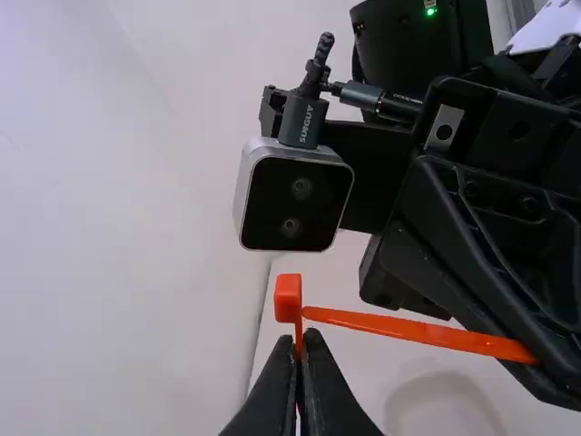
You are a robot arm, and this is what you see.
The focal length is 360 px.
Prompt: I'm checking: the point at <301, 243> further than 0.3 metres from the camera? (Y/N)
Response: N

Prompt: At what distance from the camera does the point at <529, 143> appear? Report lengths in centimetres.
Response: 13.3

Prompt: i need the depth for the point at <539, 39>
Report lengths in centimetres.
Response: 22.8

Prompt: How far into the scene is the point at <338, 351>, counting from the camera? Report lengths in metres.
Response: 0.650

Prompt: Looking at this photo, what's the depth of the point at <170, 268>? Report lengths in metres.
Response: 0.644

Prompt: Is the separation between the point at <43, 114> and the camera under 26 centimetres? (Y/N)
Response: N

